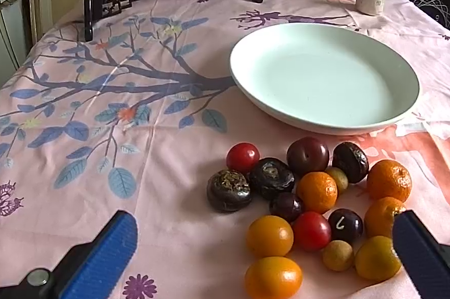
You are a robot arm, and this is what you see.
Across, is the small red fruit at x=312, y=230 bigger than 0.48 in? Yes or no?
Yes.

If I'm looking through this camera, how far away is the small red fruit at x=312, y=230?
I'd say 23.3 cm.

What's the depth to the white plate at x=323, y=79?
It's about 42.5 cm away.

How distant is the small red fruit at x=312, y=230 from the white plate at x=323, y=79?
Estimated: 24.5 cm.

